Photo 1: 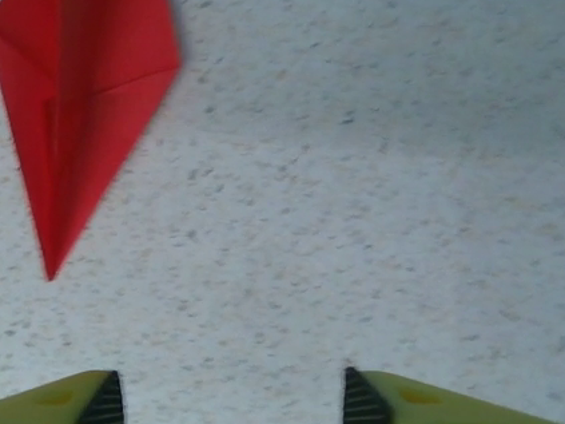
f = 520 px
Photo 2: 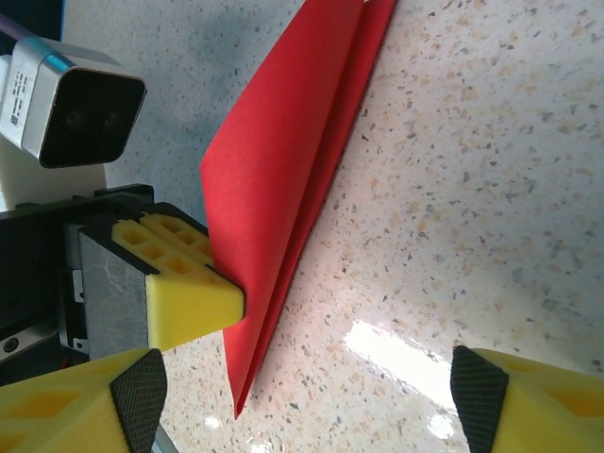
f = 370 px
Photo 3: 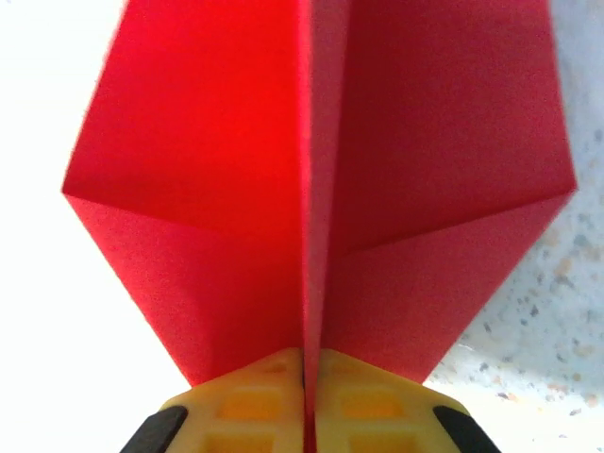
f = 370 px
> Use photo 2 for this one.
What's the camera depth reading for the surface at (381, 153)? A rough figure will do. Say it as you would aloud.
Fourteen centimetres
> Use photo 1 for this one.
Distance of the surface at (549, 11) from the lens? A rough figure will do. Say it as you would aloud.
Twenty-nine centimetres
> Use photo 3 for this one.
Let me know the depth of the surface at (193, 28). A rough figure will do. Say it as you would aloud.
Seven centimetres
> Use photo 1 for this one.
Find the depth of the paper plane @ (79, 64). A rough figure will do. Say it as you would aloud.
Twenty-six centimetres
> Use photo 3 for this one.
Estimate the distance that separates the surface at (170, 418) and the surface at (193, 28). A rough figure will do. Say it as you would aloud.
Seven centimetres
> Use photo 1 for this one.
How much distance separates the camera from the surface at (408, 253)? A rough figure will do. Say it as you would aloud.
Twenty-eight centimetres
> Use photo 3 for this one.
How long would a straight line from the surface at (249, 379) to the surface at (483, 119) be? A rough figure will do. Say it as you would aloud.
Seven centimetres
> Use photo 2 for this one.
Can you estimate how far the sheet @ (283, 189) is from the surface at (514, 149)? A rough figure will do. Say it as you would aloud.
Eight centimetres
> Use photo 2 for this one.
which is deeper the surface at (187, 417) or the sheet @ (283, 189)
The surface at (187, 417)
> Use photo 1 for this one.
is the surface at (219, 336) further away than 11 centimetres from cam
Yes
